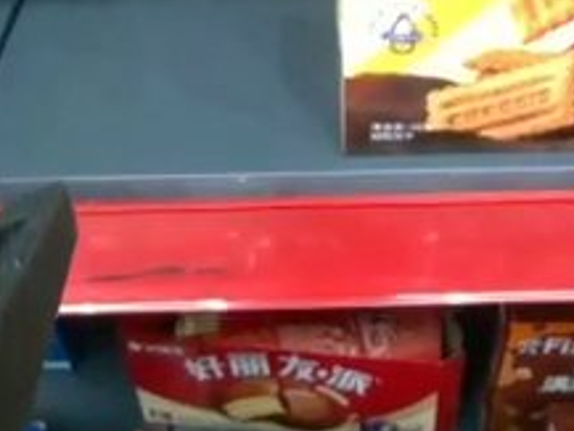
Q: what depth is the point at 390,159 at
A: Approximately 11.5 inches.
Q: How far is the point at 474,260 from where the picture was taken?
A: Approximately 11.5 inches.
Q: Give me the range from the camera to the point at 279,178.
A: Approximately 11.5 inches.
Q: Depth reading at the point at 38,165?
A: Approximately 12.0 inches.
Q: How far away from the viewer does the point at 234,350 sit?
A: Approximately 24.1 inches.
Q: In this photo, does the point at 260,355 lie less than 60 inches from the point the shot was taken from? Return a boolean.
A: True
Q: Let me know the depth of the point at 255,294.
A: Approximately 11.9 inches.
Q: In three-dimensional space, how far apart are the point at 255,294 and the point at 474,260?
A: Approximately 3.0 inches.
